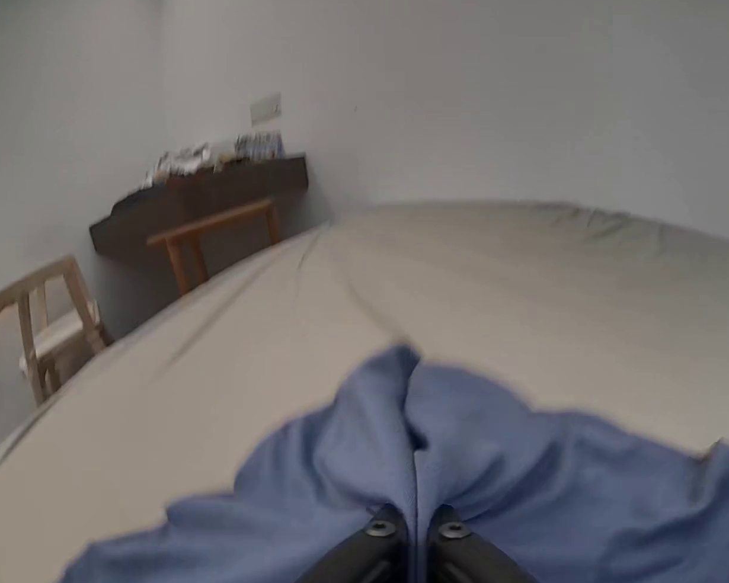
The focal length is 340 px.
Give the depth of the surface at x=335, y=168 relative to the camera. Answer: That's 1341 mm.
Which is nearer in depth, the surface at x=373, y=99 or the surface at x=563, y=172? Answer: The surface at x=563, y=172 is in front.
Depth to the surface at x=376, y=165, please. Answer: I'd estimate 1261 mm.
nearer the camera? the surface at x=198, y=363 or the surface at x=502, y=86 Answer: The surface at x=198, y=363 is nearer the lens.
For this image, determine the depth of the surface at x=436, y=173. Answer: I'd say 1172 mm.
